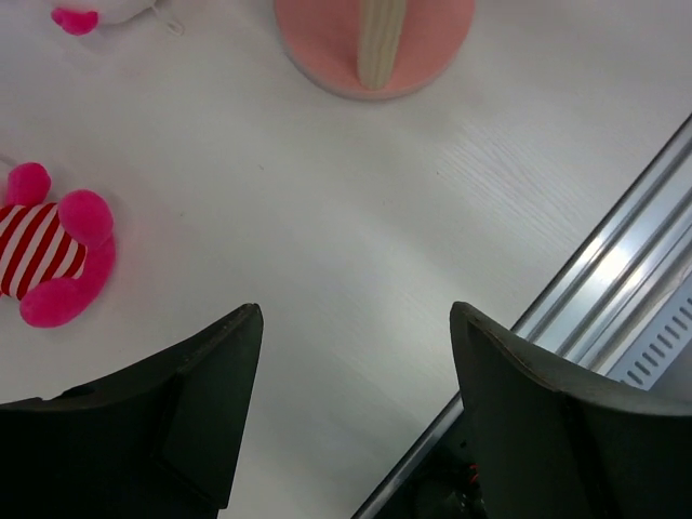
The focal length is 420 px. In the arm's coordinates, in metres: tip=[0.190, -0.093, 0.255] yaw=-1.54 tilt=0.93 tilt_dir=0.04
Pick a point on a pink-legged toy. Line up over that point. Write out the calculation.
Pink-legged toy: pixel (56, 245)
Going straight down, the gripper lands at: (361, 297)
Offset right in the image ≈ -0.242 m
Offset up in the image ≈ 0.043 m
Image right, in the arm's axes = (cos(yaw), sin(yaw)) = (cos(-1.54), sin(-1.54)) = (0.031, -1.000)
Image up, in the arm's axes = (-sin(yaw), cos(yaw)) = (1.000, 0.031)
Move = offset right × image right + offset up × image up = -0.242 × (0.031, -1.000) + 0.043 × (1.000, 0.031) = (0.035, 0.243) m
New position = tip + move = (0.190, -0.093) + (0.035, 0.243) = (0.225, 0.150) m
Distance to move = √(0.035² + 0.243²) = 0.246 m
Lined up already (within 0.02 m)? 0.246 ≥ 0.02, so no
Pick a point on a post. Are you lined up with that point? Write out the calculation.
Post: pixel (383, 16)
Going straight down, the gripper lands at: (361, 297)
Offset right in the image ≈ 0.017 m
Offset up in the image ≈ 0.179 m
Image right, in the arm's axes = (cos(yaw), sin(yaw)) = (cos(-1.54), sin(-1.54)) = (0.031, -1.000)
Image up, in the arm's axes = (-sin(yaw), cos(yaw)) = (1.000, 0.031)
Move = offset right × image right + offset up × image up = 0.017 × (0.031, -1.000) + 0.179 × (1.000, 0.031) = (0.180, -0.011) m
New position = tip + move = (0.190, -0.093) + (0.180, -0.011) = (0.370, -0.104) m
Distance to move = √(0.180² + (-0.011)²) = 0.180 m
Lined up (within 0.02 m)? 0.180 ≥ 0.02, so no
